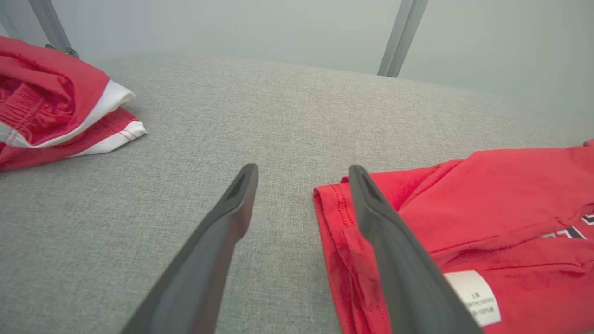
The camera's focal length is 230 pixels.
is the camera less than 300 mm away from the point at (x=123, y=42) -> Nope
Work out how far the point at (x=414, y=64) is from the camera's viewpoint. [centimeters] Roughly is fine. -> Approx. 70 cm
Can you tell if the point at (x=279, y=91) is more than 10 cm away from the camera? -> Yep
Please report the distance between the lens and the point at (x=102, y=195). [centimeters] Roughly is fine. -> Approx. 17 cm
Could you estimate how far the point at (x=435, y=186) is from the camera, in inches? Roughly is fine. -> Approx. 7 in
